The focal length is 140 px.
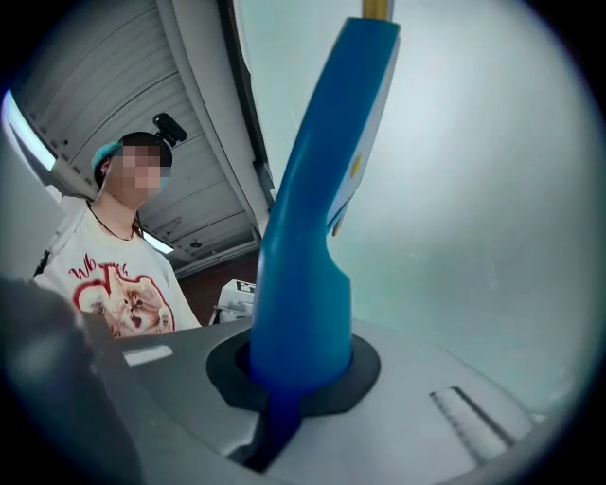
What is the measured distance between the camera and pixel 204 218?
2.237 meters

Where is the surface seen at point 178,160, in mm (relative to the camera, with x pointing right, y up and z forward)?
(-1445, 910, 1276)

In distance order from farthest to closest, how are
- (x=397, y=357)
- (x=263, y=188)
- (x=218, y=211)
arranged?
(x=218, y=211)
(x=263, y=188)
(x=397, y=357)

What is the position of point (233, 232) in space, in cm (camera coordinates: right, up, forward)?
(-145.4, 9.9, 296.2)

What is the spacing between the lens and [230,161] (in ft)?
4.616

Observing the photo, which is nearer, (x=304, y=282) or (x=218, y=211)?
(x=304, y=282)

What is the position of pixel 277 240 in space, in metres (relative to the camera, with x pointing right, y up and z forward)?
(-0.010, -0.001, 0.061)

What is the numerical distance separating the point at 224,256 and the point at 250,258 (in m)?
0.575

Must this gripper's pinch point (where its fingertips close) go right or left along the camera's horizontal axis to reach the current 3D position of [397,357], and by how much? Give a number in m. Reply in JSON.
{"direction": "right", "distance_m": 0.052}

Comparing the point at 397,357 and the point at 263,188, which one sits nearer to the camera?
the point at 397,357

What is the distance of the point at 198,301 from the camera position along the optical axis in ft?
8.699

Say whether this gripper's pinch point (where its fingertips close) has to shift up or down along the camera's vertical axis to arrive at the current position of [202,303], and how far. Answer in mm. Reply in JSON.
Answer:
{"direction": "down", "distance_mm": 1419}

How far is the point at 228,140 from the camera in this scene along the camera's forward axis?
119.9 cm

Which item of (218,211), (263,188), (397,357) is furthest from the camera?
(218,211)

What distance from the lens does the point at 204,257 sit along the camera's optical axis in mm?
3184

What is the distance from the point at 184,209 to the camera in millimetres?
1867

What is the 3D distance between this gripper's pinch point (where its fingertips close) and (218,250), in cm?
346.2

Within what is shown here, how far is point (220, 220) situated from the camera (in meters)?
2.466

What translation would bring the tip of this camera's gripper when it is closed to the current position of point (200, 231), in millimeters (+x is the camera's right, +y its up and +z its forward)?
(-1902, 158, 2317)

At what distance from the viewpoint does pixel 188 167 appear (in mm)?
1419

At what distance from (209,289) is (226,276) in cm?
50.3

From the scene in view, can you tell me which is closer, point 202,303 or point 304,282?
point 304,282

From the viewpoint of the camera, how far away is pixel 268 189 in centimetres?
130.0

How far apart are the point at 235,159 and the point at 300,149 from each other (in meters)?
1.745

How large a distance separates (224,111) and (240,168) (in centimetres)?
66.6

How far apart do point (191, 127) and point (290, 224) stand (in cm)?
192.3

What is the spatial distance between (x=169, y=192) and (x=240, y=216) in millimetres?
1302
